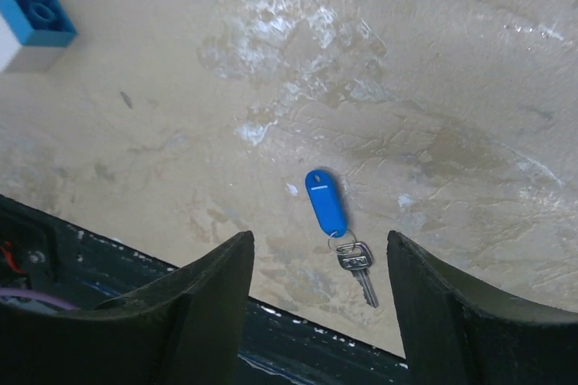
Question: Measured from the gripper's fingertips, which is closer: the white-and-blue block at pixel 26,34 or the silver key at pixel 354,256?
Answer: The silver key

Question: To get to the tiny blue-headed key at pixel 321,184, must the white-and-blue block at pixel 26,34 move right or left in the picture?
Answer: Right

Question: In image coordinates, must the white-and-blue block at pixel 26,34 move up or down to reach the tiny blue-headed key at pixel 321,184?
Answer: Down

